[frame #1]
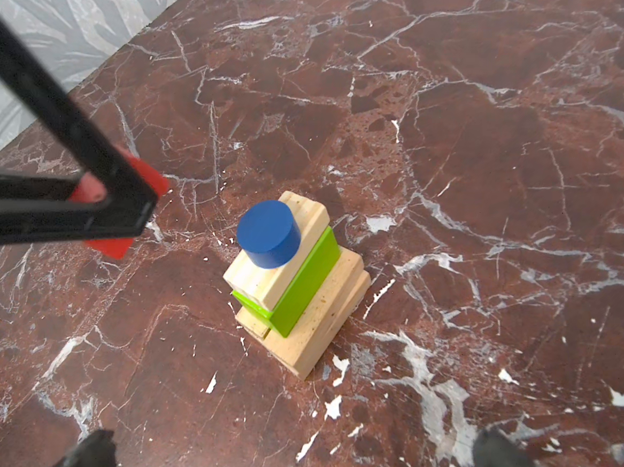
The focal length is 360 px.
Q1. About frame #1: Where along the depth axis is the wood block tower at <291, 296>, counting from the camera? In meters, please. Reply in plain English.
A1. The z-distance from the camera to the wood block tower at <291, 296> is 0.197 meters.

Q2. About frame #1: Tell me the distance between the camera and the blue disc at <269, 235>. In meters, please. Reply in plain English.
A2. The estimated depth of the blue disc at <269, 235> from the camera is 0.176 meters.

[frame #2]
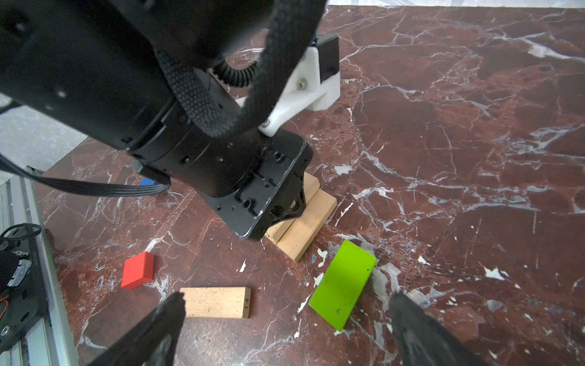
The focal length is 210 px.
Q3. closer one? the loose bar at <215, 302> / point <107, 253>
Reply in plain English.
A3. Comparing the loose bar at <215, 302> with point <107, 253>, the nearer to the camera is the loose bar at <215, 302>.

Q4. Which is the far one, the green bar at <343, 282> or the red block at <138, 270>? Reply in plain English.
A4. Looking at the green bar at <343, 282> and the red block at <138, 270>, the one further back is the red block.

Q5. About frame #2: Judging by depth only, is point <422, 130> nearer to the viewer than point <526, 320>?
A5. no

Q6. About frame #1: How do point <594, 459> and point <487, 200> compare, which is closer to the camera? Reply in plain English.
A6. Of point <594, 459> and point <487, 200>, the camera is closer to point <594, 459>.

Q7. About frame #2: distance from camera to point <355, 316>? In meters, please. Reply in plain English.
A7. The depth of point <355, 316> is 0.178 meters.

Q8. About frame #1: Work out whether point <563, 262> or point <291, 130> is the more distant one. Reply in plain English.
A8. Comparing how far point <563, 262> and point <291, 130> are from the camera, the farther is point <291, 130>.

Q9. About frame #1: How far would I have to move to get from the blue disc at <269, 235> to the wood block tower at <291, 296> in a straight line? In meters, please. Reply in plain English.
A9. In the real scene, the blue disc at <269, 235> and the wood block tower at <291, 296> are separated by 0.039 meters, point to point.

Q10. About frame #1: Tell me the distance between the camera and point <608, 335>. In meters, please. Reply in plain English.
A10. As far as I can tell, point <608, 335> is 0.198 meters from the camera.

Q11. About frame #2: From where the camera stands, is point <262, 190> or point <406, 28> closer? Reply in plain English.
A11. From the camera's viewpoint, the closer of point <262, 190> and point <406, 28> is point <262, 190>.

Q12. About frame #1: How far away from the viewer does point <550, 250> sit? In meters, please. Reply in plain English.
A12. From the lens, point <550, 250> is about 0.230 meters away.

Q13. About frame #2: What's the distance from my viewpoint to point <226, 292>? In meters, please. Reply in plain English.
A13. From the lens, point <226, 292> is about 0.204 meters away.

